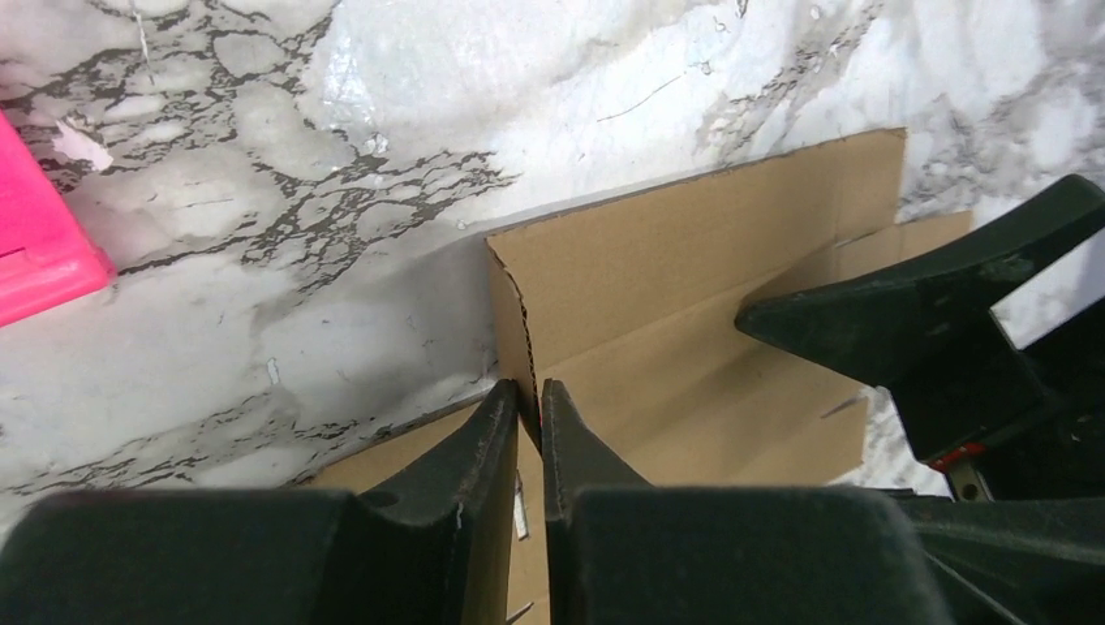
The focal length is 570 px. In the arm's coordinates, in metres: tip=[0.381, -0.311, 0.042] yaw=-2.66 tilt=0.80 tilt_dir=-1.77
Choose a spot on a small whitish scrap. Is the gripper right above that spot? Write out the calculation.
Small whitish scrap: at (74, 143)
Spot straight below the gripper: (492, 366)
Gap right in the picture ≈ -0.085 m
Gap up in the picture ≈ 0.061 m
Picture right, in the arm's axes = (cos(yaw), sin(yaw)) = (cos(-2.66), sin(-2.66)) = (-0.886, -0.463)
Picture up, in the arm's axes = (-sin(yaw), cos(yaw)) = (0.463, -0.886)
Move = gap right * picture right + gap up * picture up = -0.085 * (-0.886, -0.463) + 0.061 * (0.463, -0.886) = (0.104, -0.015) m
Target = tip + move = (0.381, -0.311) + (0.104, -0.015) = (0.485, -0.326) m
Length of the move = sqrt(0.104^2 + (-0.015)^2) = 0.105 m
Lined up (within 0.02 m)? 0.105 >= 0.02, so no
